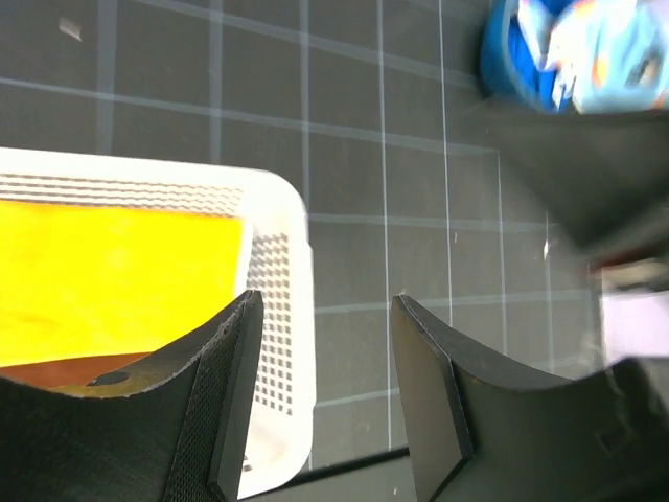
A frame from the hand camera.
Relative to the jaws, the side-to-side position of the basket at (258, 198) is 63 millimetres left.
